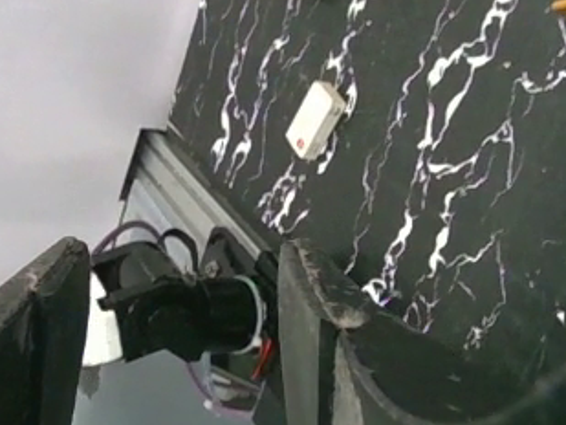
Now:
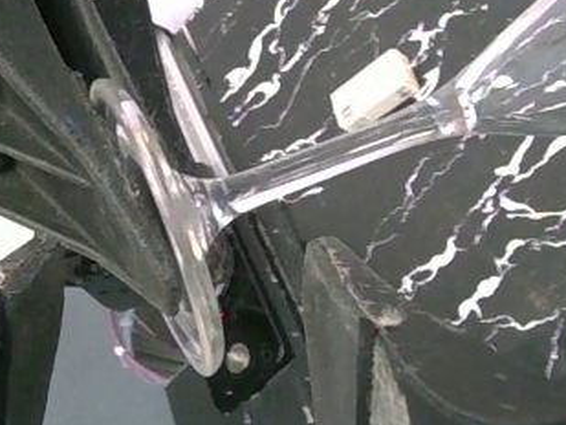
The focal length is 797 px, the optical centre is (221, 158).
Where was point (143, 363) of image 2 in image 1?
[231, 407]
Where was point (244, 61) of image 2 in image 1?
[220, 132]
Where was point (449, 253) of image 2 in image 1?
[409, 223]
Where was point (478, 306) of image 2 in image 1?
[441, 256]
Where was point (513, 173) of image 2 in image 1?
[430, 142]
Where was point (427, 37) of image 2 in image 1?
[338, 61]
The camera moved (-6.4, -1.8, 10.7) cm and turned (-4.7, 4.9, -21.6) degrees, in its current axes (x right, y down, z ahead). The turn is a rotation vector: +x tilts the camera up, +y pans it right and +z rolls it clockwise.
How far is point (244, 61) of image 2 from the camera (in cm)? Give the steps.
Same point in image 1: (220, 132)
Lens distortion: small
Without the rotation = (220, 132) rotated by (4.7, -4.9, 21.6) degrees = (175, 56)
Shift in x = 175 - 244 = -69 px
Pixels from centre = 175 - 221 = -46 px
Depth = (focal length × move right - pixels from centre × move ahead) / shift = (797 × (-6.4) - (-46) × 10.7) / (-69) = (-5100.8 - (-492.2)) / (-69) = -4608.6 / (-69) = 66.8 cm
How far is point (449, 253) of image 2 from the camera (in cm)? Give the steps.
Same point in image 1: (409, 223)
Lens distortion: small
Without the rotation = (409, 223) rotated by (4.7, -4.9, 21.6) degrees = (315, 209)
Shift in x = 315 - 449 = -134 px
Pixels from centre = 315 - 221 = 94 px
Depth = (focal length × move right - pixels from centre × move ahead) / shift = (797 × (-6.4) - 94 × 10.7) / (-134) = (-5100.8 - 1005.8) / (-134) = -6106.6 / (-134) = 45.6 cm
